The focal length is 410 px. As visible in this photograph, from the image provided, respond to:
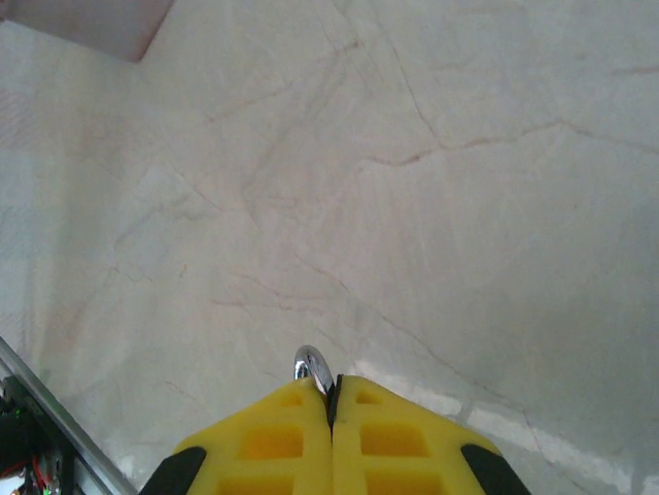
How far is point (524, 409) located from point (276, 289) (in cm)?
11.1

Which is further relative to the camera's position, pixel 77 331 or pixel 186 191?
pixel 77 331

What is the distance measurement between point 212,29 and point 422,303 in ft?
0.600

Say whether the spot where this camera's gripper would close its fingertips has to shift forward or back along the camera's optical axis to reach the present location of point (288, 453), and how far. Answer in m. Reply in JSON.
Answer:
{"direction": "back", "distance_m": 0.019}

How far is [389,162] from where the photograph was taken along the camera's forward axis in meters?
0.149

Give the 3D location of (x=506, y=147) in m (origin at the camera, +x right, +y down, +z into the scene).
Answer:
(0.055, -0.031, 0.123)

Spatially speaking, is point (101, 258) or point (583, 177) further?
point (101, 258)

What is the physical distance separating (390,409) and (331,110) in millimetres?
126

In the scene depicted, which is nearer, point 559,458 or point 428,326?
point 559,458

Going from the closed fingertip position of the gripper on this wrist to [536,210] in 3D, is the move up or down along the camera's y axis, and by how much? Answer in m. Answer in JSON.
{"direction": "up", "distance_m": 0.046}

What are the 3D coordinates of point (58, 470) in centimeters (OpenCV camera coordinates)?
(-24.1, 20.0, 36.3)

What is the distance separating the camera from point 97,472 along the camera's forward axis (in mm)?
326

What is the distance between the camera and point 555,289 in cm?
11.5

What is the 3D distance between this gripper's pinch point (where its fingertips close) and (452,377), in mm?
60

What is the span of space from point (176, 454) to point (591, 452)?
0.361 feet

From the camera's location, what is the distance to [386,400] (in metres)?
0.078

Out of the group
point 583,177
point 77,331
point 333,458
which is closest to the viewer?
point 333,458

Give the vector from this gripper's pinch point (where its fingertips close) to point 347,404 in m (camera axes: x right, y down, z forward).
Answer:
(0.003, -0.005, -0.015)

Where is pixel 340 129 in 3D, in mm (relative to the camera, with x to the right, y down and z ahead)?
(6, -48, 163)

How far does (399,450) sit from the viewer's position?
2.91 inches

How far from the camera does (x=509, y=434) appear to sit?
4.88 inches

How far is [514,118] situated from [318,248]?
0.287 feet

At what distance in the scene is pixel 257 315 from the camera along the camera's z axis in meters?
0.198

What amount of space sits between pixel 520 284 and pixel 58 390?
42.9 centimetres

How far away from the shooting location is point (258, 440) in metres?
0.073

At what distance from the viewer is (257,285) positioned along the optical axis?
0.197 meters

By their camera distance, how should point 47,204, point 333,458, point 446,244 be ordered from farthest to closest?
point 47,204
point 446,244
point 333,458
